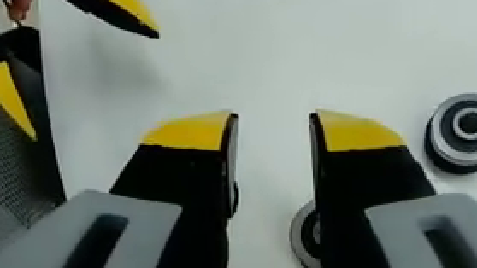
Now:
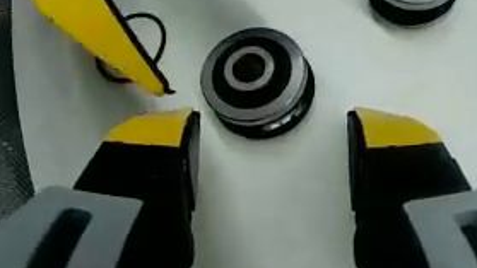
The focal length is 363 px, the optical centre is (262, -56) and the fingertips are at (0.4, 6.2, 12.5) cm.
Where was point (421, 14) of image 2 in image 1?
[471, 168]
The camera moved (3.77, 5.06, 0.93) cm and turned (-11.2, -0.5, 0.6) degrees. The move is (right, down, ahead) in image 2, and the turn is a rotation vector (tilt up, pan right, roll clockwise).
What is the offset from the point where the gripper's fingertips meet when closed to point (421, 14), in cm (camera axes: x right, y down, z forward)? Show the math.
Same point in image 1: (471, 168)
Lens distortion: too large to triangulate
Depth by eye ≈ 13.7 cm
Right of the camera ≈ 6.5 cm
Down from the camera ≈ 2.9 cm
From the fingertips = (right, down, depth) − fingertips = (6.5, 2.9, 13.7) − (0.4, 6.2, 12.5) = (6.1, -3.3, 1.2) cm
Between the fingers? no
